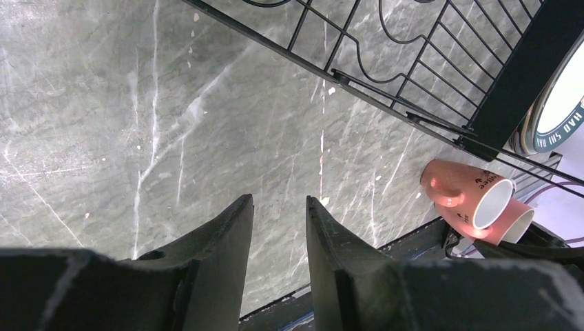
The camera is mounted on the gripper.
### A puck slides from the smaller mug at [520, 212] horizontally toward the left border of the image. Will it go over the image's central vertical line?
yes

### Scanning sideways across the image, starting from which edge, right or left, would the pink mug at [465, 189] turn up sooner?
right

